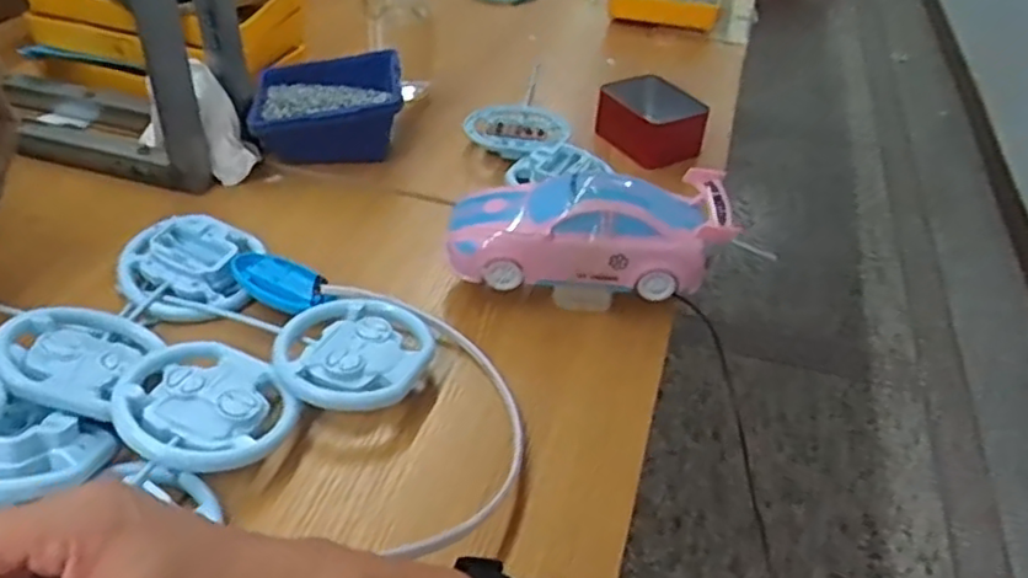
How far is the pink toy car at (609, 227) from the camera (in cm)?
59.1
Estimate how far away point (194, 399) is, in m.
0.463
